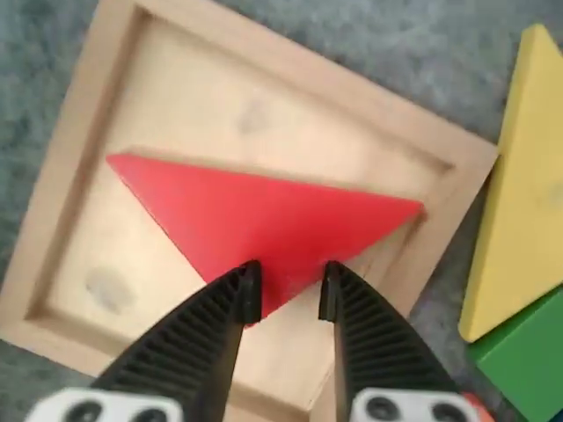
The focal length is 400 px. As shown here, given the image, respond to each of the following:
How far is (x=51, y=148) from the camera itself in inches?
4.72

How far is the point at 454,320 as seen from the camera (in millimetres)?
136

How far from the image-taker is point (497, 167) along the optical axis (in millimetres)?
121

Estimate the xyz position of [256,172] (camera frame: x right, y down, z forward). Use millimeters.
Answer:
(-11, -12, 125)

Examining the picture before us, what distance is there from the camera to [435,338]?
0.138 metres

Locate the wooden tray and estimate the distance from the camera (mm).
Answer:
[71, 149], 120 mm

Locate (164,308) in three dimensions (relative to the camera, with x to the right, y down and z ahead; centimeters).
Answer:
(-4.3, 3.3, 13.5)

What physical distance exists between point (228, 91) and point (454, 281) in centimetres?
9.6

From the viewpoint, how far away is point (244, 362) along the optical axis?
0.139 meters

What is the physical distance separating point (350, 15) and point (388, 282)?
8.3cm

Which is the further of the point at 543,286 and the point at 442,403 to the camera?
the point at 543,286

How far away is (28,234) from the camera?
0.125m

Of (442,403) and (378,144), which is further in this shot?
(378,144)

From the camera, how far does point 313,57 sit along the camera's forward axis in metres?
0.114

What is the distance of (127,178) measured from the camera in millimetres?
122

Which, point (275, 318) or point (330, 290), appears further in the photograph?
point (275, 318)

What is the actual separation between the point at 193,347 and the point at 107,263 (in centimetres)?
6.0

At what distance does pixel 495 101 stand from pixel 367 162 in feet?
0.143
